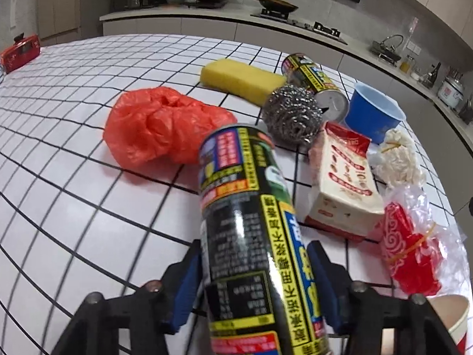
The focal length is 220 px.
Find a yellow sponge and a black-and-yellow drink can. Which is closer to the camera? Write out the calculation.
Yellow sponge: at (243, 81), depth ≈ 23.4 cm
Black-and-yellow drink can: at (250, 249), depth ≈ 8.5 cm
Compare the depths: 8.5 < 23.4
Closer to the camera: black-and-yellow drink can
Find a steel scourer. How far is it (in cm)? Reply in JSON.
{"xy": [291, 114], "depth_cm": 17.6}
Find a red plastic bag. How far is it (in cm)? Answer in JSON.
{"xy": [162, 128], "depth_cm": 12.9}
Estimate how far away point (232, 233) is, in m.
0.09
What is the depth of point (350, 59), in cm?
123.3
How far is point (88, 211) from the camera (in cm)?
12.2
